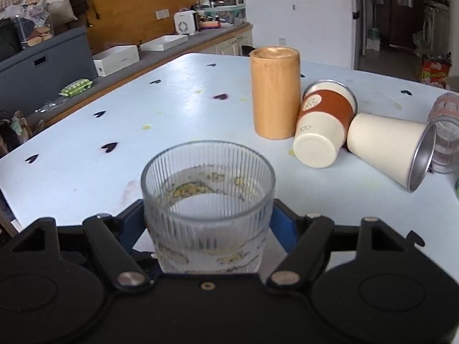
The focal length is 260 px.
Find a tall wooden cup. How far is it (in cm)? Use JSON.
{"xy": [275, 90], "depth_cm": 33.8}
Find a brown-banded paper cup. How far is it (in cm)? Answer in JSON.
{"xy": [321, 123], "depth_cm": 29.3}
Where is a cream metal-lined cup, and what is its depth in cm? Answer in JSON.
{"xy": [388, 150], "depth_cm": 24.7}
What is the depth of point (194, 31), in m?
2.248
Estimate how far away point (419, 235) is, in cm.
19.7
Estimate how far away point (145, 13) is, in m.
2.161
